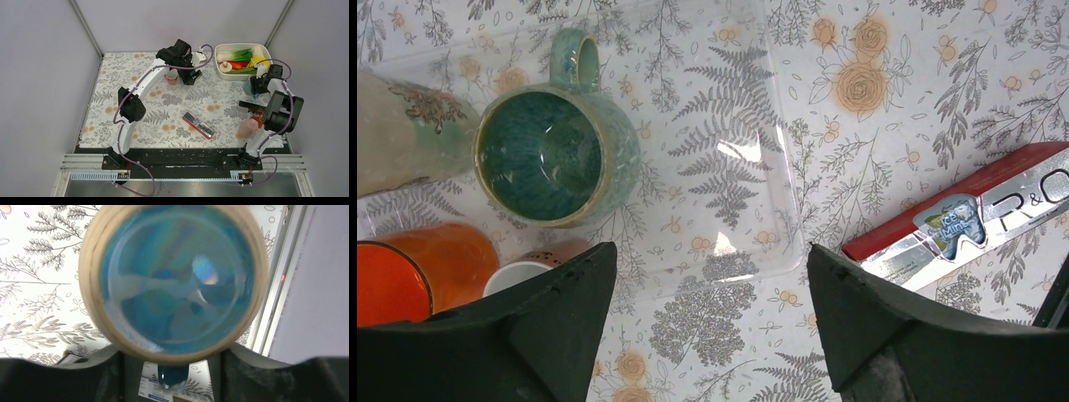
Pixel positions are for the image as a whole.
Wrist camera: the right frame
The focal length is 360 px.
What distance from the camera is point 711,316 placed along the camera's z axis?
34.4cm

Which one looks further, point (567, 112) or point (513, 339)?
point (567, 112)

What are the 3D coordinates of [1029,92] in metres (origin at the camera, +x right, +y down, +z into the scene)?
(0.269, -0.097, 0.306)

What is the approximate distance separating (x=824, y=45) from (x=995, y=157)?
18.1 cm

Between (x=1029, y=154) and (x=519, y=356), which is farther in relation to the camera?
(x=1029, y=154)

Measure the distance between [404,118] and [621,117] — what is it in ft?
0.451

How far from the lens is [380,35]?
0.309 metres

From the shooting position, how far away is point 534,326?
0.083m

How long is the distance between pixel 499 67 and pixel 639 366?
304 mm

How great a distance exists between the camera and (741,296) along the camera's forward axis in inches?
13.39

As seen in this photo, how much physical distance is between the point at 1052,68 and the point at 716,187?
0.302m

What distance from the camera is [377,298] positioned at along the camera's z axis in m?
0.268

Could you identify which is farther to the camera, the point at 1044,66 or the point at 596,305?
the point at 1044,66

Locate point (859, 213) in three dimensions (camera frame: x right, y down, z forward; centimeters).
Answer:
(13.0, 0.8, 32.6)

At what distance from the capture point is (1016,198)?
279mm

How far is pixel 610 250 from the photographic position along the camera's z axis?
0.460 ft

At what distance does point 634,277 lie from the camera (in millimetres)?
339

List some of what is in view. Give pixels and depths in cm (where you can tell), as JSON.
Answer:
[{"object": "orange cup", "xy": [406, 282], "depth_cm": 25.6}, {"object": "beige cup", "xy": [398, 134], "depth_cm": 22.8}, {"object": "upright teal mug", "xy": [558, 154], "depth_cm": 31.1}, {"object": "clear tray", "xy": [735, 159]}]
